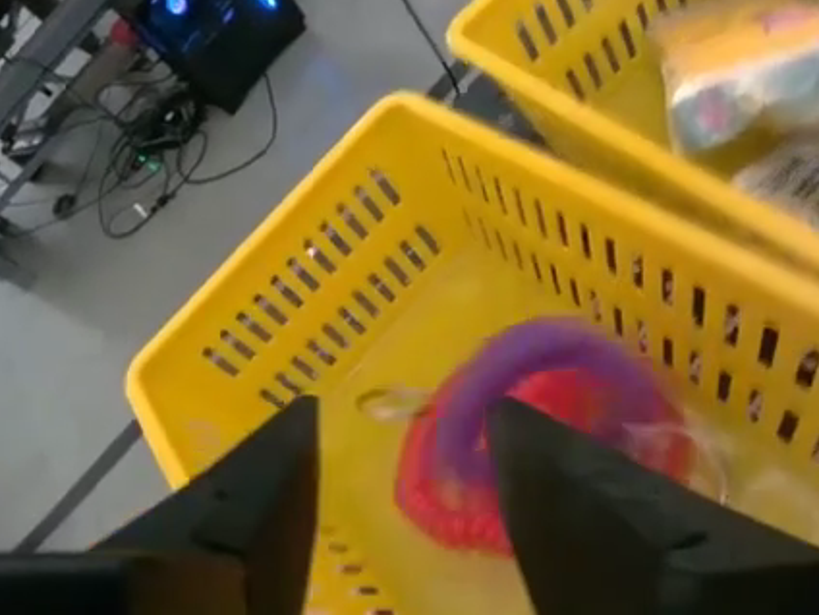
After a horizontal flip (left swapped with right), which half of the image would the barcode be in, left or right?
Left

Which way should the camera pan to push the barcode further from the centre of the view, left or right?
Left

